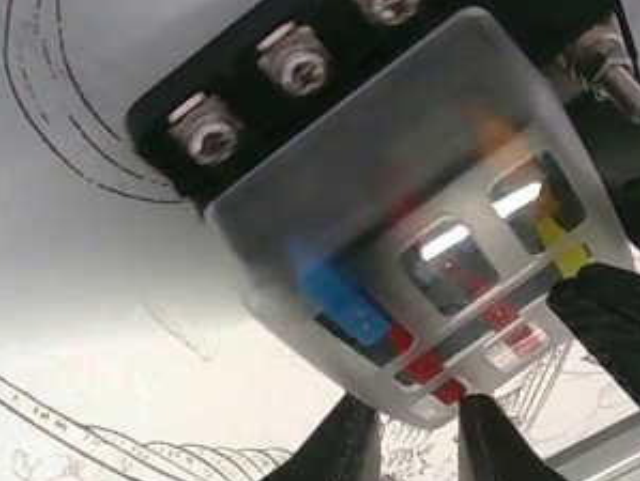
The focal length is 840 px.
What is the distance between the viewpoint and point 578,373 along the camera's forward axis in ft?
0.75

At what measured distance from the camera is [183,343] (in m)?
0.16

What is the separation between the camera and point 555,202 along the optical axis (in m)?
0.12

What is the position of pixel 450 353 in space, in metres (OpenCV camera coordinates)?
(0.021, 0.018, 0.131)

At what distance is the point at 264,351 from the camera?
0.17m

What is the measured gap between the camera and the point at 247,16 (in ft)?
0.38

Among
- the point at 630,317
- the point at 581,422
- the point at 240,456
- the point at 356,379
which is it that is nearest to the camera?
the point at 630,317

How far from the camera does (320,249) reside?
0.11m

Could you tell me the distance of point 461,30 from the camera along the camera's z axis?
11.3 centimetres

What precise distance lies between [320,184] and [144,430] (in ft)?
0.26

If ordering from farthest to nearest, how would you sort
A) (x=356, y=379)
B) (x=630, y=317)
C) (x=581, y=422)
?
(x=581, y=422) > (x=356, y=379) > (x=630, y=317)

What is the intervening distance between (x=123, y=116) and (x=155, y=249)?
0.085 feet

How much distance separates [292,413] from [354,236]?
82mm

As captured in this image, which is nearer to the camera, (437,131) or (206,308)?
(437,131)

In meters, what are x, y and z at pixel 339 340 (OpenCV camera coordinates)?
(0.003, 0.015, 0.122)

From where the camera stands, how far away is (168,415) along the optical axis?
16.9 cm

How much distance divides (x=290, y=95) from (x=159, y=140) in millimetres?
19

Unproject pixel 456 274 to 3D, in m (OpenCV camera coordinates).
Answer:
(0.020, 0.005, 0.122)

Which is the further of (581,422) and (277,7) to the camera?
(581,422)

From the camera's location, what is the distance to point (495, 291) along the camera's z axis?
12.5 centimetres

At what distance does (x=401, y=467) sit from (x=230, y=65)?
0.14 meters

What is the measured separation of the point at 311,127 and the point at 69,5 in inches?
1.27
